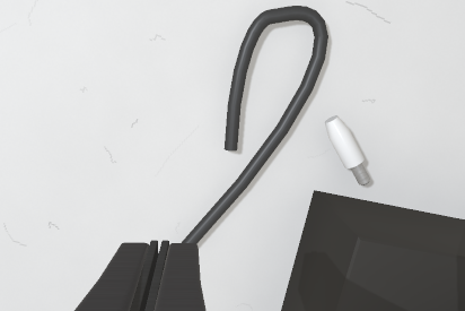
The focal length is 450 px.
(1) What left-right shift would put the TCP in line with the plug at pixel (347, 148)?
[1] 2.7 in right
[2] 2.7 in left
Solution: 1
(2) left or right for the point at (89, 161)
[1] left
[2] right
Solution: 1
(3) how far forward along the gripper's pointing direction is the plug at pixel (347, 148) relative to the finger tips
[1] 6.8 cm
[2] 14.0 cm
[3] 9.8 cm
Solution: 3
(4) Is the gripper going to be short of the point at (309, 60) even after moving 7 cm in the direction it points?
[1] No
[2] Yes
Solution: 2
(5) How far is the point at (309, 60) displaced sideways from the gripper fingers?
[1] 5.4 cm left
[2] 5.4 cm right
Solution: 2
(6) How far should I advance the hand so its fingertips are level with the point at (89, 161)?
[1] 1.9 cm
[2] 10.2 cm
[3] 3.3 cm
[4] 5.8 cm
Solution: 2
